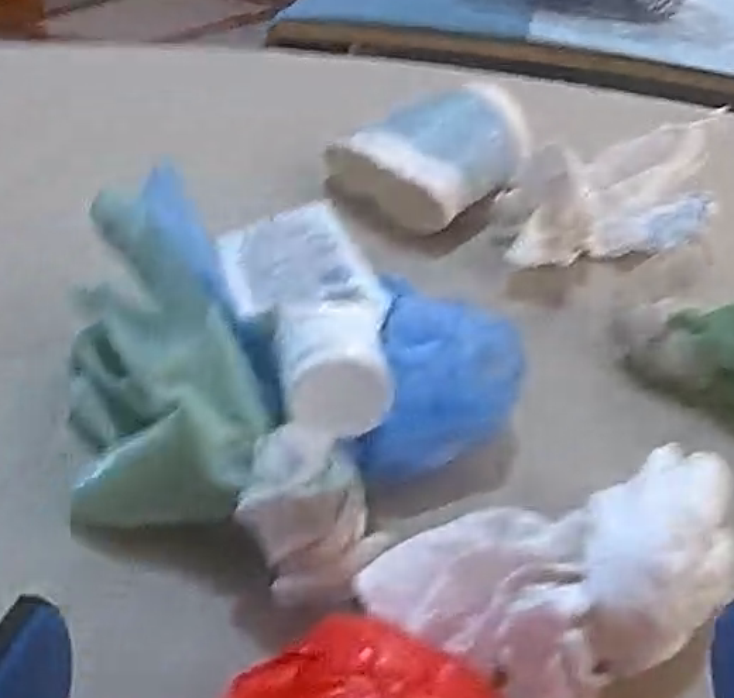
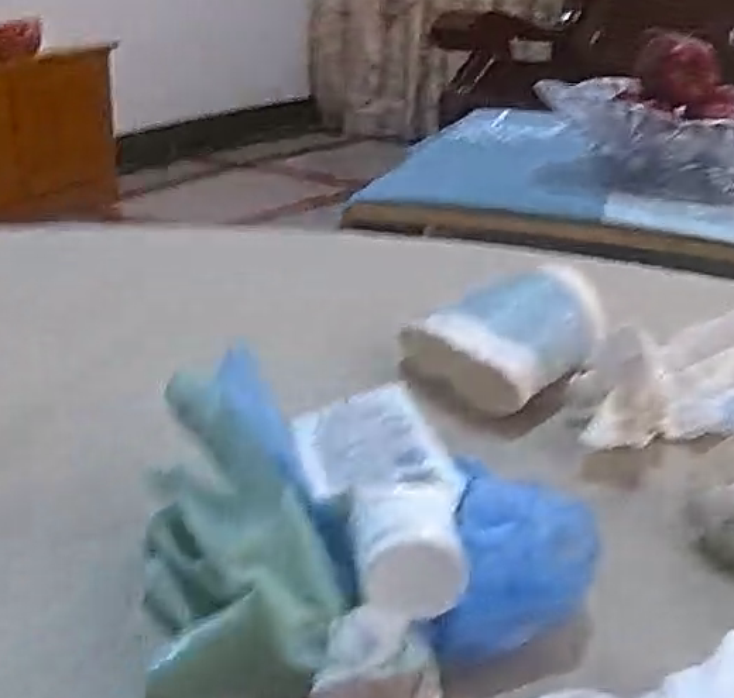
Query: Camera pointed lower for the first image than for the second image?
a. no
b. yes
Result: b
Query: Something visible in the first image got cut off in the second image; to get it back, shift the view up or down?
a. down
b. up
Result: a
